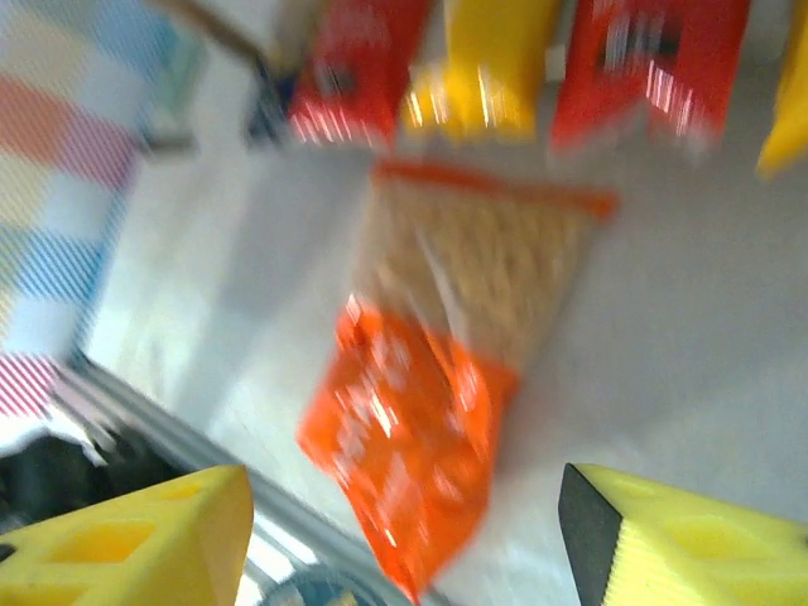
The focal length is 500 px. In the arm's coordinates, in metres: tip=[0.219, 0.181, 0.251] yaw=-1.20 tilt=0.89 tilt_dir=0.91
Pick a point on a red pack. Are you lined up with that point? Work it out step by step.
Red pack: at (660, 57)
Where the gripper would land if it went straight down: (625, 456)
Gap right in the image: about 0.053 m
Gap up in the image: about 0.165 m
Image right, in the arm's axes = (cos(yaw), sin(yaw)) = (cos(-1.20), sin(-1.20)) = (0.362, -0.932)
Image up, in the arm's axes = (-sin(yaw), cos(yaw)) = (0.932, 0.362)
Move = gap right * image right + gap up * image up = 0.053 * (0.362, -0.932) + 0.165 * (0.932, 0.362) = (0.173, 0.010) m
Goal = tip + move = (0.219, 0.181) + (0.173, 0.010) = (0.392, 0.191) m
Distance to move = sqrt(0.173^2 + 0.010^2) = 0.173 m
Lined up (within 0.02 m)? 0.173 >= 0.02, so no
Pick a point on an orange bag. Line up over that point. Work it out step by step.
Orange bag: at (470, 258)
Where the gripper would land if it went straight down: (625, 456)
Gap right in the image: about -0.066 m
Gap up in the image: about 0.118 m
Image right, in the arm's axes = (cos(yaw), sin(yaw)) = (cos(-1.20), sin(-1.20)) = (0.362, -0.932)
Image up, in the arm's axes = (-sin(yaw), cos(yaw)) = (0.932, 0.362)
Move = gap right * image right + gap up * image up = -0.066 * (0.362, -0.932) + 0.118 * (0.932, 0.362) = (0.086, 0.104) m
Goal = tip + move = (0.219, 0.181) + (0.086, 0.104) = (0.305, 0.285) m
Distance to move = sqrt(0.086^2 + 0.104^2) = 0.135 m
Lined up before moving (within 0.02 m)? 0.135 >= 0.02, so no
